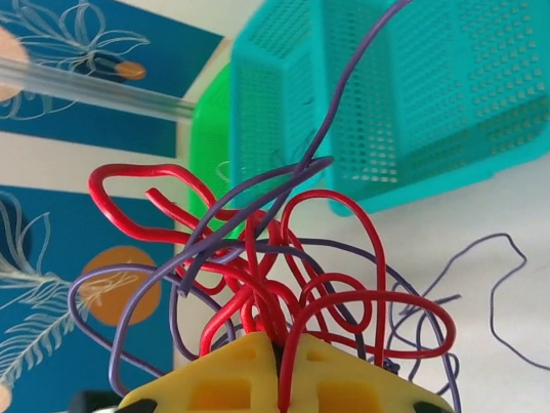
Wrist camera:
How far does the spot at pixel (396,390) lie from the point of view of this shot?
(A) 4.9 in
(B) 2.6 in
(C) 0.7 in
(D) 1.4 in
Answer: B
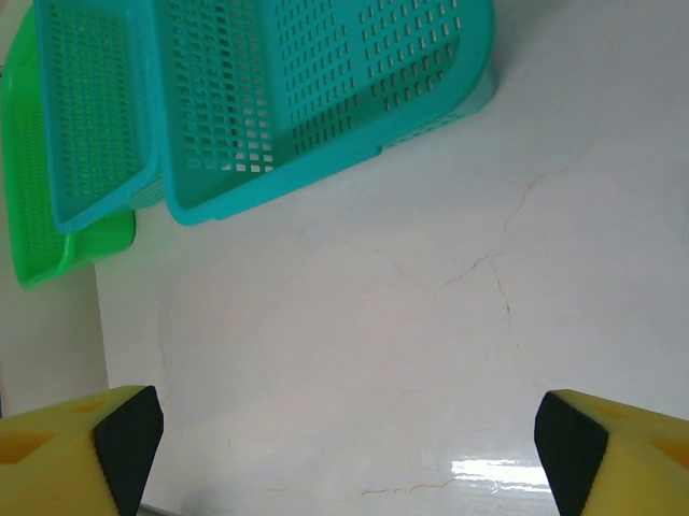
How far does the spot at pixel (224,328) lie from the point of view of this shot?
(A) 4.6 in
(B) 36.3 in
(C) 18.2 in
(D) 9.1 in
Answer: C
